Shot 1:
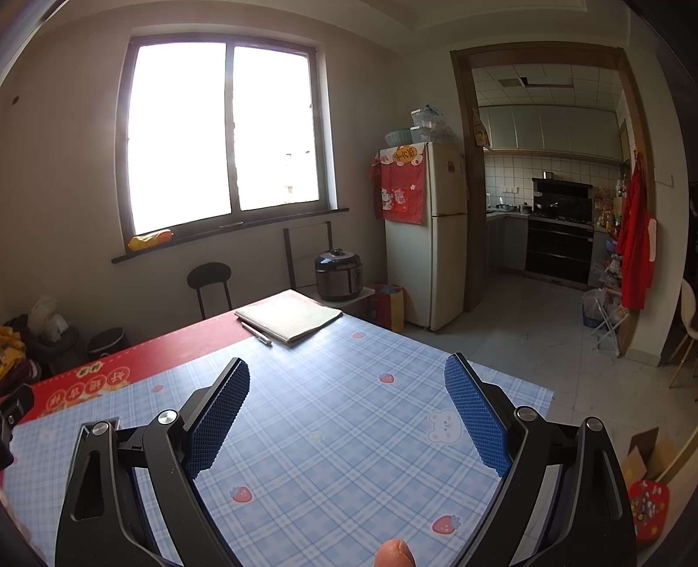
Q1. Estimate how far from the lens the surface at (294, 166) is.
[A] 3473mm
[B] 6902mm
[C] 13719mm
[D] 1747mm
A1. [D]

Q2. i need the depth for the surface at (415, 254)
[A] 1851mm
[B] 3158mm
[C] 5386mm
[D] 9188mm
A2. [A]

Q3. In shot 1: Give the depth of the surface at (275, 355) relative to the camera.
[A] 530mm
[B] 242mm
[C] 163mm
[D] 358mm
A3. [A]

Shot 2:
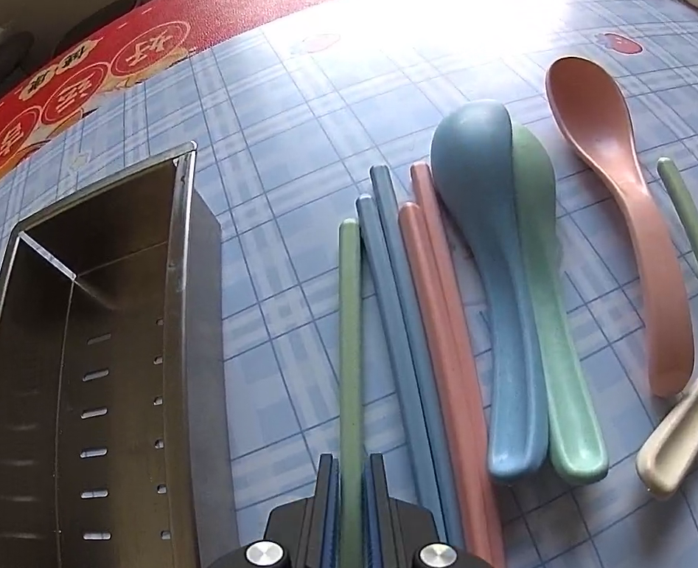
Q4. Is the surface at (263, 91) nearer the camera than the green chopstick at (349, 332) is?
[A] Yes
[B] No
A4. [B]

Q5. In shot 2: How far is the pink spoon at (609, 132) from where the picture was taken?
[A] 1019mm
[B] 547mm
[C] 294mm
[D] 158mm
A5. [D]

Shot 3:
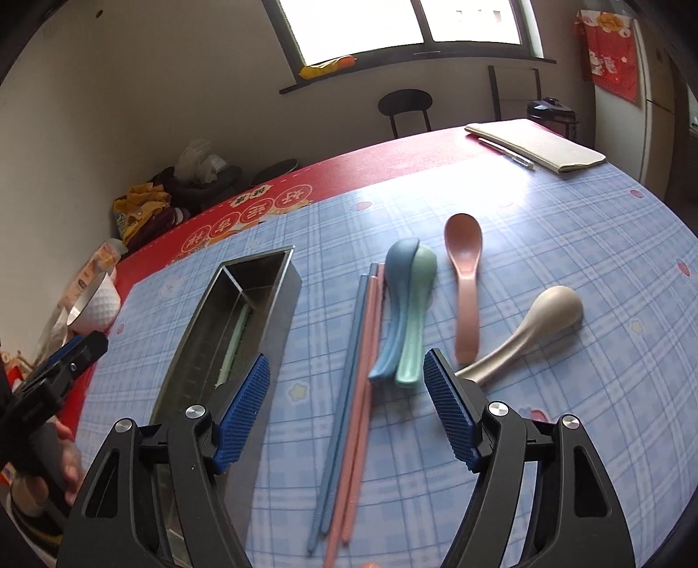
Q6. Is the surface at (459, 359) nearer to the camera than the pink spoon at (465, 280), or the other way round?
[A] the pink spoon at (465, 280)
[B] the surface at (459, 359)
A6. [B]

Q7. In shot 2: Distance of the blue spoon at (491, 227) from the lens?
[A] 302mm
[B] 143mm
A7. [B]

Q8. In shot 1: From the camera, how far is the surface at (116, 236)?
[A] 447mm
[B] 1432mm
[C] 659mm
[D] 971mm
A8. [D]

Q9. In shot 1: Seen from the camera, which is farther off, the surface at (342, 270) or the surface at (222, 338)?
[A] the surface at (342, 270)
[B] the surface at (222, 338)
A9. [A]

